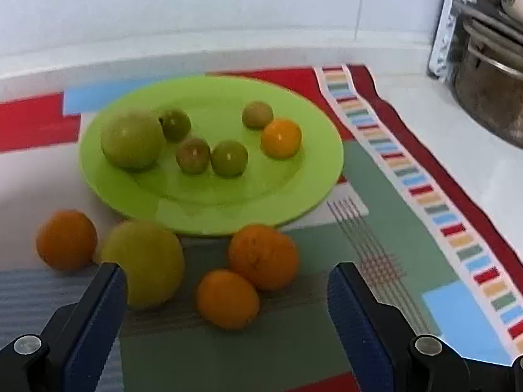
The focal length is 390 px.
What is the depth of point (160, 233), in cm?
20.7
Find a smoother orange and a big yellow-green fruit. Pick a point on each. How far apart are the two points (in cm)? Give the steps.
Smoother orange: pixel (261, 254), depth ≈ 20.7 cm
Big yellow-green fruit: pixel (146, 248), depth ≈ 19.8 cm
Gap across the image ≈ 6.2 cm
Depth gap = 20.7 − 19.8 = 0.9 cm
Straight-line distance = √(gap across the image² + depth gap²) = √(6.2² + 0.9²) = 6.3 cm
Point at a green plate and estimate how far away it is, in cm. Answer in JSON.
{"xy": [272, 192], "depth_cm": 28.5}
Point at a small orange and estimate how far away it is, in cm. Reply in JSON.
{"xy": [227, 300], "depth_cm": 19.4}
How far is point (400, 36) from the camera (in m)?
0.473
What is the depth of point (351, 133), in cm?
36.9
